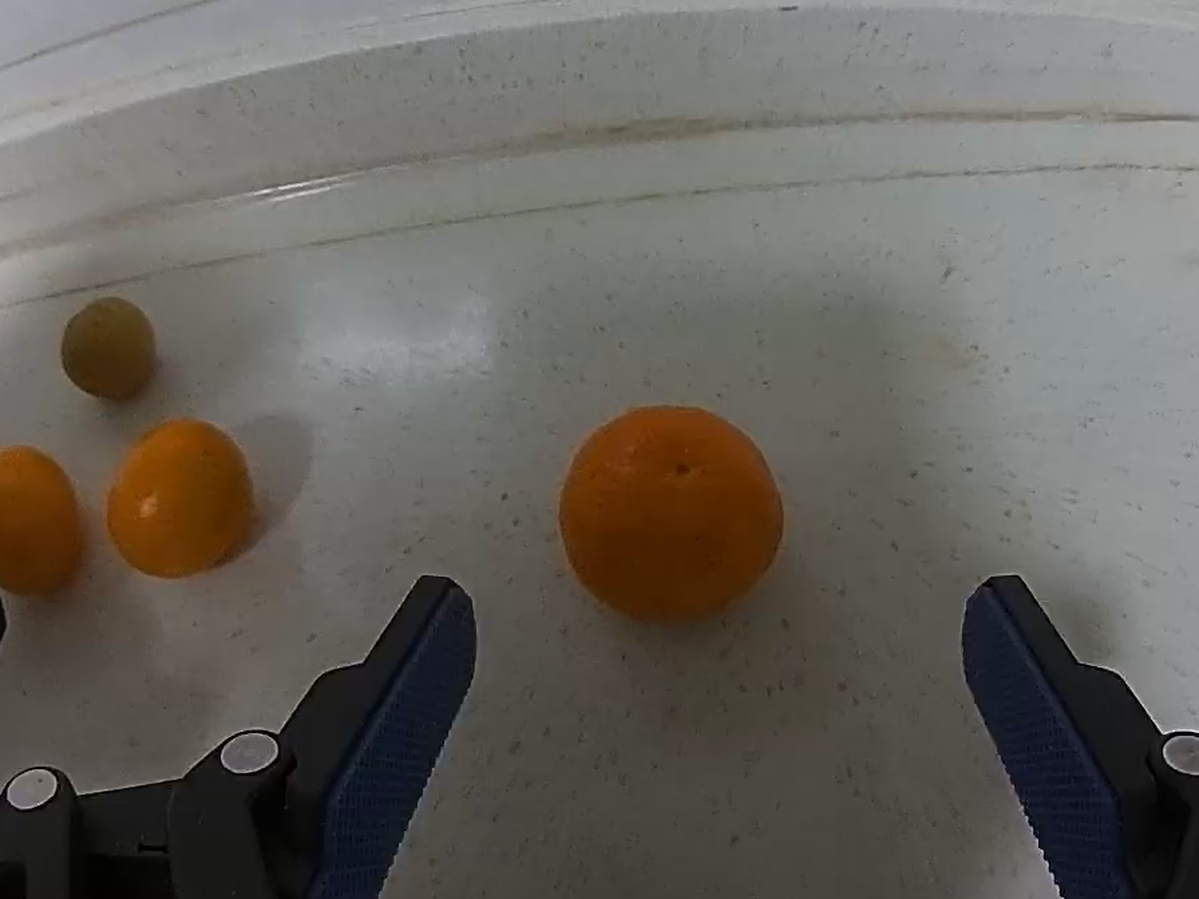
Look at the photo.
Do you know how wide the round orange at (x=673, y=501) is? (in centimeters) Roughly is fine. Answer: 4 centimeters.
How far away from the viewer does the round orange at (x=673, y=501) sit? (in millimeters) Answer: 135 millimeters.
